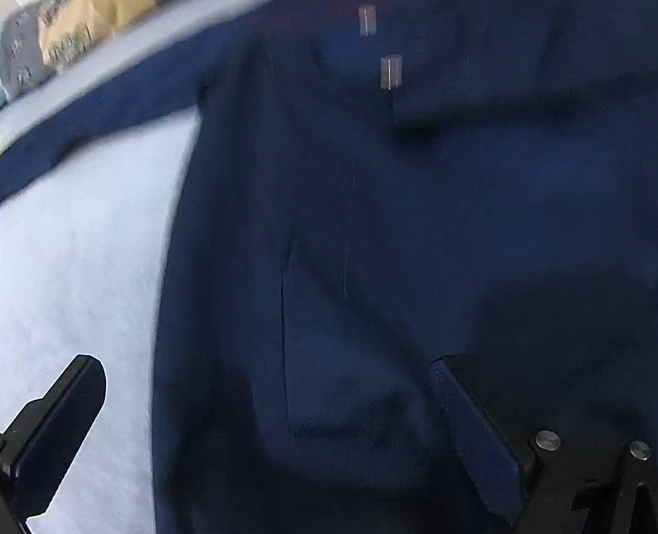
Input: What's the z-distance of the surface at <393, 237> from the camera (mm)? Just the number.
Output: 169
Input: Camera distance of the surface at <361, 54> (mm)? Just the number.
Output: 244
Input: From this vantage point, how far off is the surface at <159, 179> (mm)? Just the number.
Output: 238
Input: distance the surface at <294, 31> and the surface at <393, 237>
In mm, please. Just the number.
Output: 222
